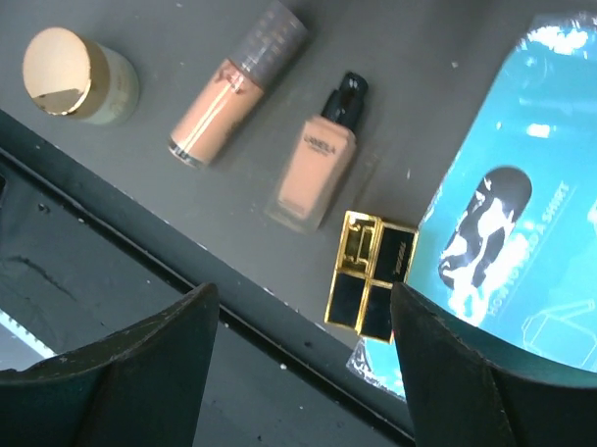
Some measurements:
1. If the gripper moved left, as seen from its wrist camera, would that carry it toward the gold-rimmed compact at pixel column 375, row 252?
No
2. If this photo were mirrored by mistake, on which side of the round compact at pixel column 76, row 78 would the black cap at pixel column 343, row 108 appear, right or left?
Left
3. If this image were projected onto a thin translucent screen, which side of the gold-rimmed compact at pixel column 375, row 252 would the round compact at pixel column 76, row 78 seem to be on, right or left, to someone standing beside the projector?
Left
